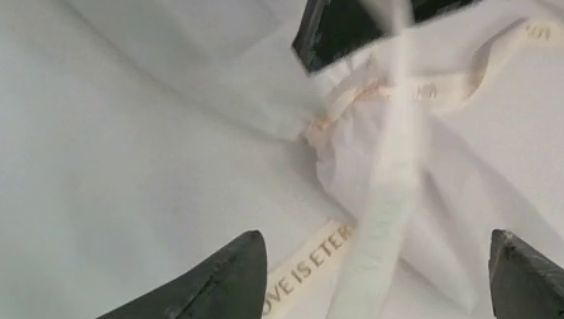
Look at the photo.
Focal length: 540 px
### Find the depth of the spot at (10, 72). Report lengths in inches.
about 15.3in

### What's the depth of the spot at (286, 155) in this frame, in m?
about 0.382m

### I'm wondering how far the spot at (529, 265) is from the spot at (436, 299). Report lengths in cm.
about 26.5cm

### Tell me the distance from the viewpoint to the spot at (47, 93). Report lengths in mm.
about 386mm

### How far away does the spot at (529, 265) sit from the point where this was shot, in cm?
about 10.6cm

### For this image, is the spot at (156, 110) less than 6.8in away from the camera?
no

